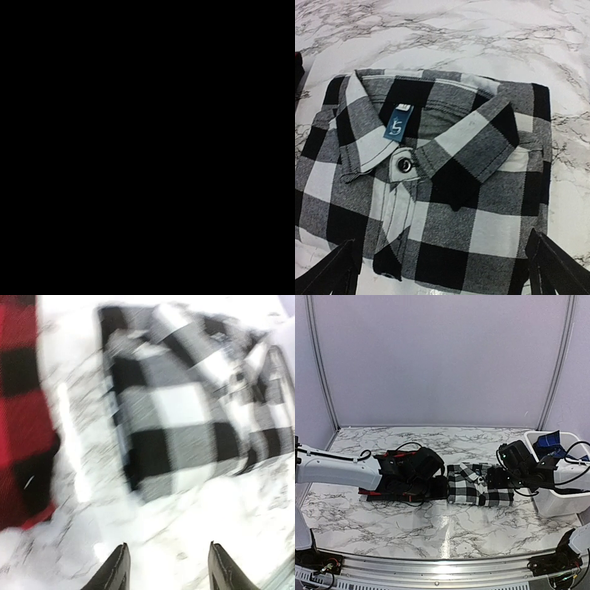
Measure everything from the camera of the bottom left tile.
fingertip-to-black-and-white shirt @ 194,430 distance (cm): 10.2
